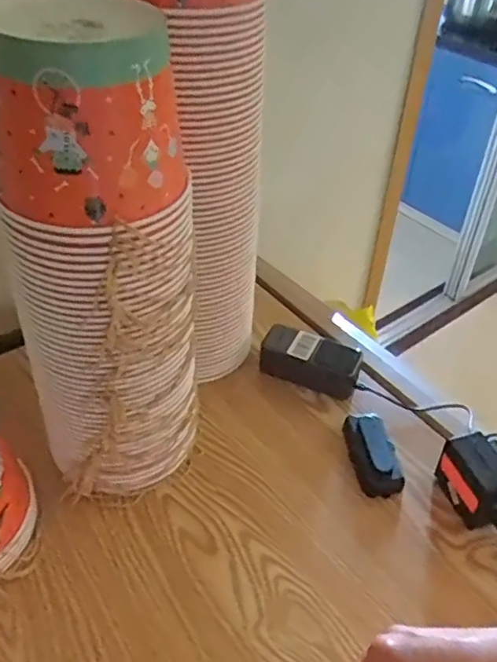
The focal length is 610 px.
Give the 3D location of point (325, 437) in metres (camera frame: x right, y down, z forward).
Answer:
(0.096, 0.131, 0.760)

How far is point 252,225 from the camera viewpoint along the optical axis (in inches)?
28.30

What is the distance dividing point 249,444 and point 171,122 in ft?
1.356

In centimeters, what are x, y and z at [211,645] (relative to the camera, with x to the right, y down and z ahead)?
(-3.3, 28.5, 57.8)

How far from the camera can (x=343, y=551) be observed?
0.646 meters

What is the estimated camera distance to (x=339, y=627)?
591 millimetres

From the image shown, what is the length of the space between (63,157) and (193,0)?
0.195m

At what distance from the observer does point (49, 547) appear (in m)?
0.635

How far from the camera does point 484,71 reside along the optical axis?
210.7cm

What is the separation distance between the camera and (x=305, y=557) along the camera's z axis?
0.641 m

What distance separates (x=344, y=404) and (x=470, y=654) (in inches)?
16.82

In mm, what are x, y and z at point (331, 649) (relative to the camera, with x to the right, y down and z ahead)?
(77, 293, 576)

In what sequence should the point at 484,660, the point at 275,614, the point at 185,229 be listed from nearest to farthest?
the point at 484,660 → the point at 185,229 → the point at 275,614

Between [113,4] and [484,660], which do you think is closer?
[484,660]

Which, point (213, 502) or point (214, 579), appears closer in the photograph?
point (214, 579)

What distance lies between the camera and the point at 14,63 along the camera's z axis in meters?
0.406

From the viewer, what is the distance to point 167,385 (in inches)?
24.28

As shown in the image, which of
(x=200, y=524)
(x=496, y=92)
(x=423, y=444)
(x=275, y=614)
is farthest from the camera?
(x=496, y=92)

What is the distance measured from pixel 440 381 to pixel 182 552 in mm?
2179

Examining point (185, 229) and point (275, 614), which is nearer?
point (185, 229)

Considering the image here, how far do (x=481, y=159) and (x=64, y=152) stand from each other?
229.7 cm

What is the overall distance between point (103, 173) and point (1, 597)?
0.411 metres

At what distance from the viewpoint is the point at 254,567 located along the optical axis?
0.632 metres
